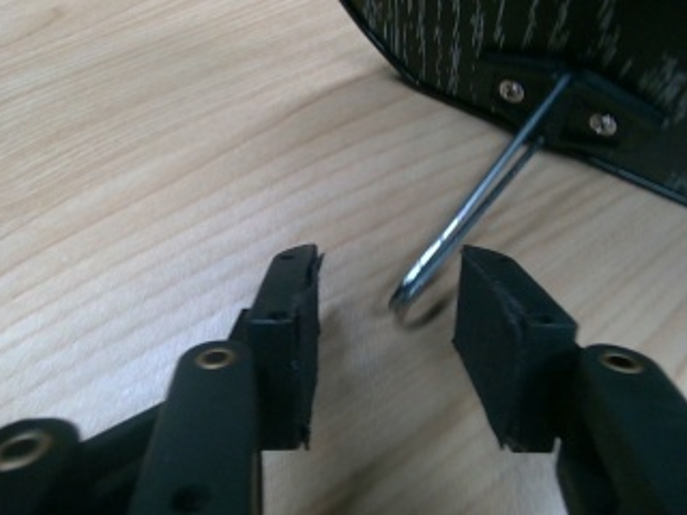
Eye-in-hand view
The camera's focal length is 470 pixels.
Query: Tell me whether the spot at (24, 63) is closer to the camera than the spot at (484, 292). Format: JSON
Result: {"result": false}
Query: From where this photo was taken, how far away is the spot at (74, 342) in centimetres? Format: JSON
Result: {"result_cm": 11.0}
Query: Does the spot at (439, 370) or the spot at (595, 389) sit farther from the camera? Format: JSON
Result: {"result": "spot at (439, 370)"}
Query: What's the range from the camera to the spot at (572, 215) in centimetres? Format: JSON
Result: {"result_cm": 12.7}
